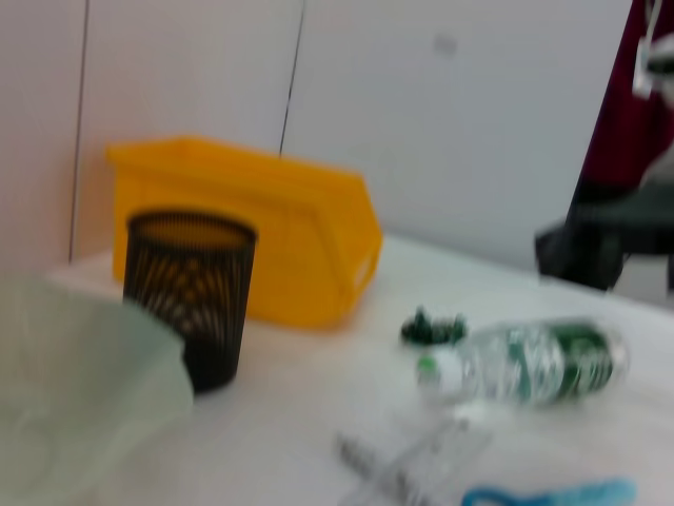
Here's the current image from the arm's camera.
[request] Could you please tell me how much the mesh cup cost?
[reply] Sorry, I can't tell from the photo.
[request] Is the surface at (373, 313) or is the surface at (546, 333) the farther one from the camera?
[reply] The surface at (373, 313).
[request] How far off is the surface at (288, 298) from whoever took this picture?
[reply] ~51.6 centimetres.
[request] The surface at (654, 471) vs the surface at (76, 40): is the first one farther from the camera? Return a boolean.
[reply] False
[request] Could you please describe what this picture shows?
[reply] A blurry view of a white surface holding a bin, a dark mesh cup, a bottle lying on its side and a few small items, with pale panels behind.
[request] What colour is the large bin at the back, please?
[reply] Yellow-orange.
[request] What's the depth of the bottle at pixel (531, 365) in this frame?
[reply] ~44.0 centimetres.
